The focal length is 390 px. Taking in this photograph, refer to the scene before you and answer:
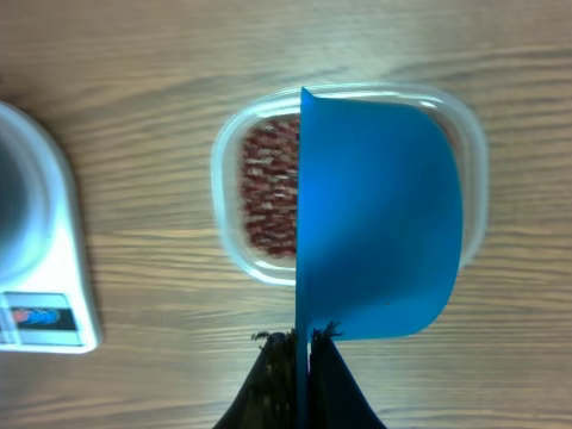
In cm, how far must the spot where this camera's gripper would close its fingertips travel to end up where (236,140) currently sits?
16.3

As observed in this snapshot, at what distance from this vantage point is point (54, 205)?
313 mm

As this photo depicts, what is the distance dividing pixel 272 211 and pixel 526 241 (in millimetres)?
193

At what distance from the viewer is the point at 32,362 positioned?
38.4 centimetres

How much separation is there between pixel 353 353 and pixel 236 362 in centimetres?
10.4

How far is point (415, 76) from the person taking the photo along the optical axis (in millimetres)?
269

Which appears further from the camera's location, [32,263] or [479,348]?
[32,263]

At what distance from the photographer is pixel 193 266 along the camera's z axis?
33.2cm

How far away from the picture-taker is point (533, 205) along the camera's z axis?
27.3 cm

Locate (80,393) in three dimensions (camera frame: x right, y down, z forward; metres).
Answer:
(-0.197, 0.173, 0.383)

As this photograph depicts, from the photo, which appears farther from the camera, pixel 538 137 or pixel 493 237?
pixel 493 237

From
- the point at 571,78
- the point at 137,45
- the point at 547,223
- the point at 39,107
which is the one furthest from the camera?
the point at 39,107

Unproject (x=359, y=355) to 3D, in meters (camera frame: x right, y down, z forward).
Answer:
(0.062, 0.120, 0.324)

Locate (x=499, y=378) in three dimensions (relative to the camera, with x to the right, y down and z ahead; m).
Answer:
(0.176, 0.135, 0.306)

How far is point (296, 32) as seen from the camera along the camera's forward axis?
0.277m

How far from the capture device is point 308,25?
274 millimetres

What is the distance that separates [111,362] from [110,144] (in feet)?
0.661

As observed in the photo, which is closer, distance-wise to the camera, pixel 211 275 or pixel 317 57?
pixel 317 57

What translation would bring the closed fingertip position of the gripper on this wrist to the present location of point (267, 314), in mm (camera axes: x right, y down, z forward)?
(-21, 50, 235)

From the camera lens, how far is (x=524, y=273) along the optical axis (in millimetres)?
285

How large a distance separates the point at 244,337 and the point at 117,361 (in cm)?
12.7

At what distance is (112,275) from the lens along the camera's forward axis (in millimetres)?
348

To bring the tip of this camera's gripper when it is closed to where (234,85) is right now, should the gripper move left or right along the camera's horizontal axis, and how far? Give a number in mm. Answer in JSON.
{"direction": "left", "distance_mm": 44}

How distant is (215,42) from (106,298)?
0.782 feet

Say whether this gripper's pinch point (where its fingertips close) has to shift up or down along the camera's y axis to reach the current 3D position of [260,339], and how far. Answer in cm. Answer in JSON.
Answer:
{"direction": "down", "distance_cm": 7.3}

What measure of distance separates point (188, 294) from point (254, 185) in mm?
142

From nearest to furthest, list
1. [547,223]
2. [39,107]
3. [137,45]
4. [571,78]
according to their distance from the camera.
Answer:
[571,78], [547,223], [137,45], [39,107]
